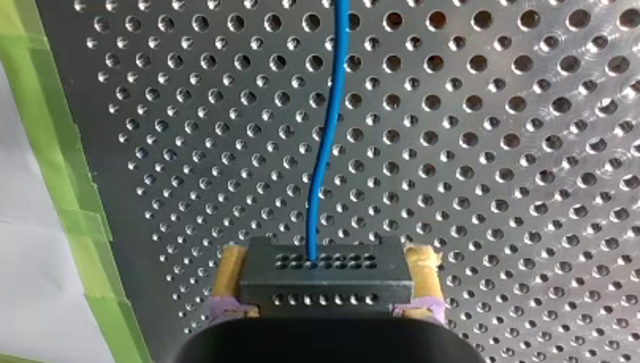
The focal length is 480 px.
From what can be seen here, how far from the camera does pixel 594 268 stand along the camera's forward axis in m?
0.275

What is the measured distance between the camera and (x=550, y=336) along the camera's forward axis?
1.021ft

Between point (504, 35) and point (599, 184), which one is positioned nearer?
point (504, 35)

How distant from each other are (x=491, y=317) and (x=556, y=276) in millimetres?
52

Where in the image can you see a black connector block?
(325, 287)

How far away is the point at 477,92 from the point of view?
0.779 feet

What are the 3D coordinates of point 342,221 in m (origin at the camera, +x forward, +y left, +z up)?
(0.300, -0.015, -0.025)

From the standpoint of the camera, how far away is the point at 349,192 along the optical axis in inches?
11.31

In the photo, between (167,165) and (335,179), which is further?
(167,165)

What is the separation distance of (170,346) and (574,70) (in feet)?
1.234

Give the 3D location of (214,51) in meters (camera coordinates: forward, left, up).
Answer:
(0.260, 0.057, 0.070)

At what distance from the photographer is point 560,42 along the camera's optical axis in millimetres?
217

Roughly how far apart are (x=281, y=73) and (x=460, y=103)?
95mm

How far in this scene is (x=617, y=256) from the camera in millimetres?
266

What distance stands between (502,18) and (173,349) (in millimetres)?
371

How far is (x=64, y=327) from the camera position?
45.0 centimetres

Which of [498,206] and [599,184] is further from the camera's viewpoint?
[498,206]

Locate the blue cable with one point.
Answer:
[328,135]

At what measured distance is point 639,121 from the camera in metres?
0.226
